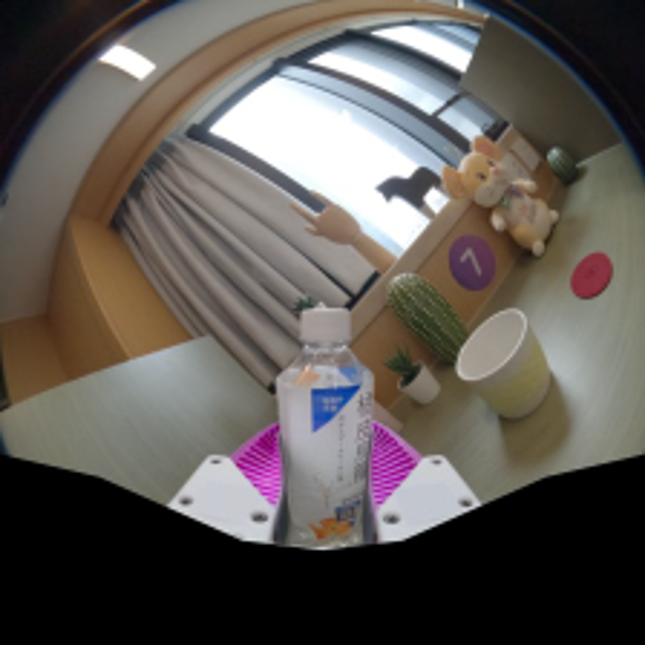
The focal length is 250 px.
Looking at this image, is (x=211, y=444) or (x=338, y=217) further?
(x=338, y=217)

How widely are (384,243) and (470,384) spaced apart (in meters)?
0.905

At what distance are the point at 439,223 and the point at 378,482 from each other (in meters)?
0.494

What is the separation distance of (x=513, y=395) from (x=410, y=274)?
0.897 feet

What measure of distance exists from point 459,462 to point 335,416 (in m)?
0.231

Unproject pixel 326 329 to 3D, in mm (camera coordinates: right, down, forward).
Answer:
(2, 4, 115)

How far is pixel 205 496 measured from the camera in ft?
0.218

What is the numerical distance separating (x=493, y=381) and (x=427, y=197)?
1.717 ft

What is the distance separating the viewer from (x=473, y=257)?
44.3cm

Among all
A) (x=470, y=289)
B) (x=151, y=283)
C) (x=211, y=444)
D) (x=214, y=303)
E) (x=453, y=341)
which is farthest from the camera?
(x=151, y=283)

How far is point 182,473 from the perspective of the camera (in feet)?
0.743

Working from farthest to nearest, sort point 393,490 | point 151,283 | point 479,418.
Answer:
point 151,283 → point 479,418 → point 393,490

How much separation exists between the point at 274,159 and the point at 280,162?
0.040 metres

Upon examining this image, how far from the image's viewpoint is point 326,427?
103 millimetres

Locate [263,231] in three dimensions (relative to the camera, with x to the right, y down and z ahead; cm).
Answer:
(-20.4, -30.6, 80.5)

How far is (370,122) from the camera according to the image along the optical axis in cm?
101.8

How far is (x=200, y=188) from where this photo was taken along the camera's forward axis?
849 millimetres

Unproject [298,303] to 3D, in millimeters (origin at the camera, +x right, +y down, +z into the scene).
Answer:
(-53, -37, 522)

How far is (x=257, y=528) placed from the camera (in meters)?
0.055

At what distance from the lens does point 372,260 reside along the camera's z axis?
568 mm

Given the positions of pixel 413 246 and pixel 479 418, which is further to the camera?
pixel 413 246

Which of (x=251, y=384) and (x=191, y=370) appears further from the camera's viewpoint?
(x=251, y=384)

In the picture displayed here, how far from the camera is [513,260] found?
43.0 cm
